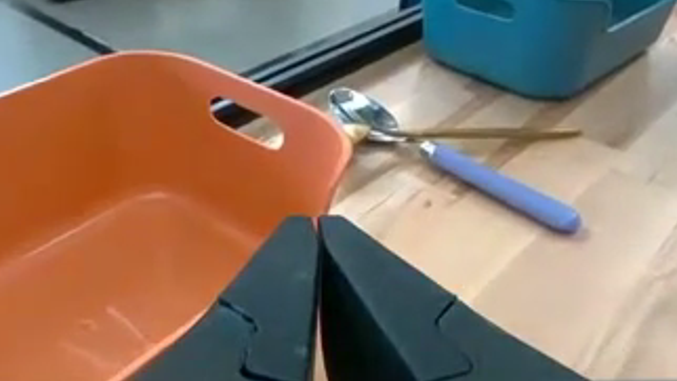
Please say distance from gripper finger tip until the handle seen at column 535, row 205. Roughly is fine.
28 centimeters
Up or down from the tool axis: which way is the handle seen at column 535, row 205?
down
